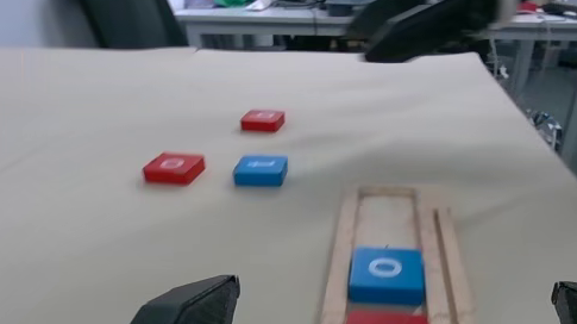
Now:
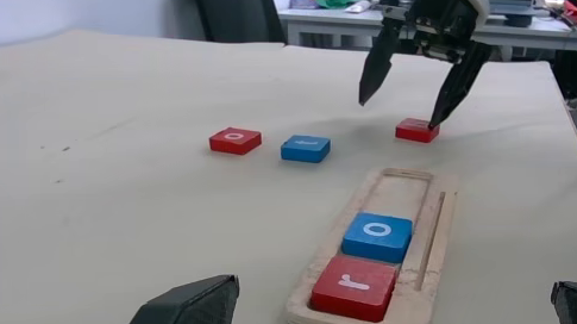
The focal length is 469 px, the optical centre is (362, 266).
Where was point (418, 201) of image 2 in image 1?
[411, 224]
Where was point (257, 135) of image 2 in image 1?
[200, 159]
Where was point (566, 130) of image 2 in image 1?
[521, 124]
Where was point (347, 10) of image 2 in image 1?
[249, 8]
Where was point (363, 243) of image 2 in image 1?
[375, 288]
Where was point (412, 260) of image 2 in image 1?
[436, 301]
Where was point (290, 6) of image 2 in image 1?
[186, 6]
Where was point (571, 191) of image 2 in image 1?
[553, 192]
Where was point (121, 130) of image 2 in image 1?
[23, 166]
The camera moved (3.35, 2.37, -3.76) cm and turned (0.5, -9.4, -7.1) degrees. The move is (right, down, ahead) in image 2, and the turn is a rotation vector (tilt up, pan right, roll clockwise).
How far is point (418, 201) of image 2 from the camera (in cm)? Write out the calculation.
In image 1: (411, 224)
Lens distortion: small
Corrected for the turn = (411, 224) rotated by (-0.5, 9.4, 7.1) degrees = (495, 238)
Shift in x = 495 − 418 = 77 px
Pixels from centre = 495 − 362 = 133 px
Depth = (focal length × move right − pixels from centre × move ahead) ÷ shift = (469 × 3.35 − 133 × (-3.76)) ÷ 77 = (1571.15 − (-500.08)) ÷ 77 = 2071.23 ÷ 77 = 26.9 cm
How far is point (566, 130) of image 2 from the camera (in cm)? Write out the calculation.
In image 1: (521, 124)
Lens distortion: small
Corrected for the turn = (521, 124) rotated by (-0.5, 9.4, 7.1) degrees = (630, 145)
Shift in x = 630 − 566 = 64 px
Pixels from centre = 630 − 362 = 268 px
Depth = (focal length × move right − pixels from centre × move ahead) ÷ shift = (469 × 3.35 − 268 × (-3.76)) ÷ 64 = (1571.15 − (-1007.68)) ÷ 64 = 2578.83 ÷ 64 = 40.3 cm
